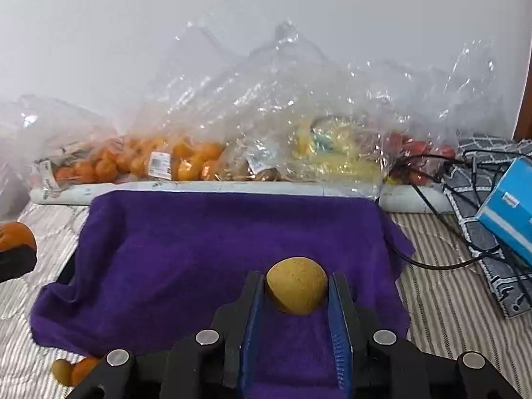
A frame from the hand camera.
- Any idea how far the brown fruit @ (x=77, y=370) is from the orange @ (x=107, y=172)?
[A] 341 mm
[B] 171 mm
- A
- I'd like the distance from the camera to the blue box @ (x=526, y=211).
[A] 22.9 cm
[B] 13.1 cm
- A
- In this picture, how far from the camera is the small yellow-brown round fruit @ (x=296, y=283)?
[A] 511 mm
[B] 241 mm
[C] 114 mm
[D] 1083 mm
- C
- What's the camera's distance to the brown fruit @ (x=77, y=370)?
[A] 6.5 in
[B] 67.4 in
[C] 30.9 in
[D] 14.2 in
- A
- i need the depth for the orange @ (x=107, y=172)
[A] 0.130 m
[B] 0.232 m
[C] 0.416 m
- C
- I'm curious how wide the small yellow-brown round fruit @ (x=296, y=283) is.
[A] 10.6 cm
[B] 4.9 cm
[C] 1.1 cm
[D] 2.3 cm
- D
